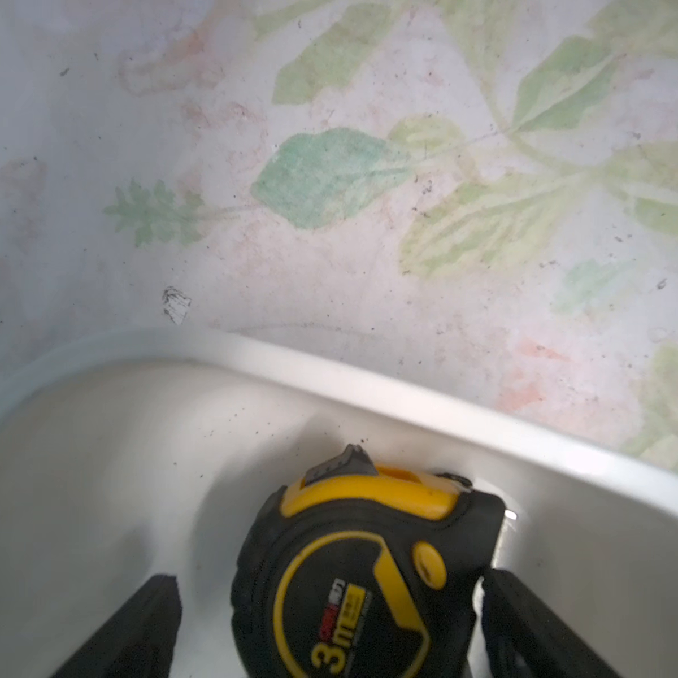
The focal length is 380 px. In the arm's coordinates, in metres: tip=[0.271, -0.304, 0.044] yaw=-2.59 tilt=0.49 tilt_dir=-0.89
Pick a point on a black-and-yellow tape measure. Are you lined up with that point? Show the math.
Black-and-yellow tape measure: at (360, 574)
Where the gripper would land: (327, 578)
Offset right in the picture ≈ 0.008 m
Offset up in the picture ≈ 0.006 m
Picture right, in the arm's axes = (cos(yaw), sin(yaw)) = (cos(-2.59), sin(-2.59)) = (-0.852, -0.524)
Picture up, in the arm's axes = (-sin(yaw), cos(yaw)) = (0.524, -0.852)
Move = offset right * picture right + offset up * picture up = 0.008 * (-0.852, -0.524) + 0.006 * (0.524, -0.852) = (-0.004, -0.009) m
New position = tip + move = (0.271, -0.304) + (-0.004, -0.009) = (0.267, -0.313) m
Length of the move = sqrt((-0.004)^2 + (-0.009)^2) = 0.010 m
Lined up (within 0.02 m)? 0.010 < 0.02, so yes
